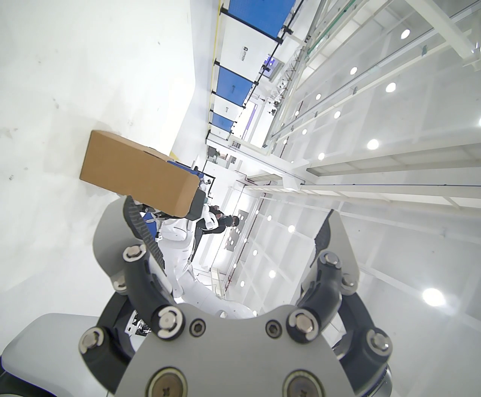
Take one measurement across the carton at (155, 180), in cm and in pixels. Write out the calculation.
Real size ≈ 21.9 cm
Edges: (86, 151), (202, 201)
Size in the image = √((202 - 86)² + (201 - 151)²) = 126 px
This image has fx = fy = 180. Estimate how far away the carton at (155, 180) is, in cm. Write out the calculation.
Depth = focal length · real size / size in the image = 180 · 21.9 / 126 = 31.3 cm
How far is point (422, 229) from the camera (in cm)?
543.5
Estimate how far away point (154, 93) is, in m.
0.414
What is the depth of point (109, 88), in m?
0.263
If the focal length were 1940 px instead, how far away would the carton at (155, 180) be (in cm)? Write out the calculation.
Depth = focal length · real size / size in the image = 1940 · 21.9 / 126 = 337.2 cm
